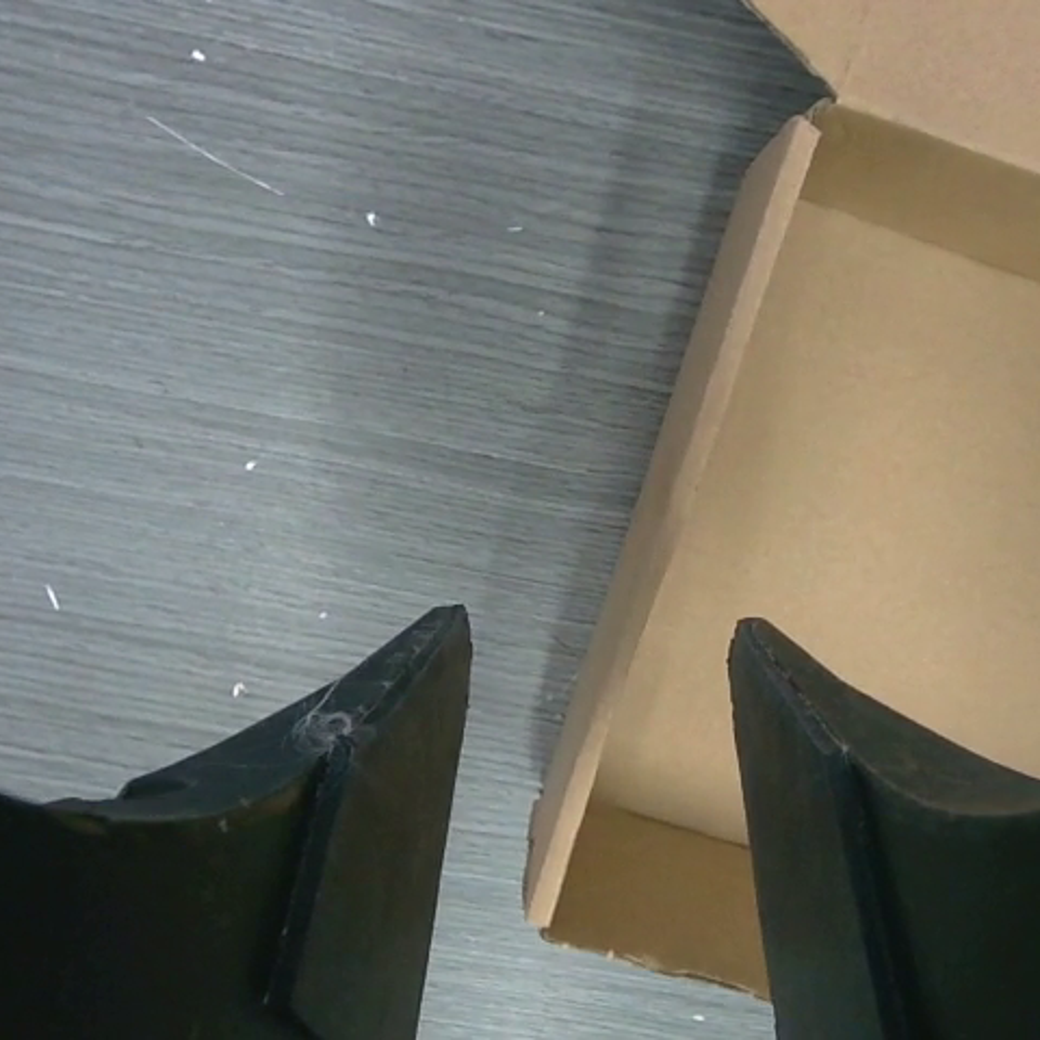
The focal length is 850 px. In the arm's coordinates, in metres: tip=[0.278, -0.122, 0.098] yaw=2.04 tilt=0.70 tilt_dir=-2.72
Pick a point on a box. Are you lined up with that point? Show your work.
Box: at (976, 445)
Going straight down, the gripper lands at: (581, 528)
Error right in the picture ~ 0.107 m
Error up in the picture ~ 0.024 m
Picture right, in the arm's axes = (cos(yaw), sin(yaw)) = (cos(2.04), sin(2.04)) = (-0.452, 0.892)
Picture up, in the arm's axes = (-sin(yaw), cos(yaw)) = (-0.892, -0.452)
Move = error right * picture right + error up * picture up = 0.107 * (-0.452, 0.892) + 0.024 * (-0.892, -0.452) = (-0.070, 0.085) m
New position = tip + move = (0.278, -0.122) + (-0.070, 0.085) = (0.208, -0.037) m
Distance to move = sqrt((-0.070)**2 + 0.085**2) = 0.110 m
Lined up (within 0.02 m)? 0.110 >= 0.02, so no
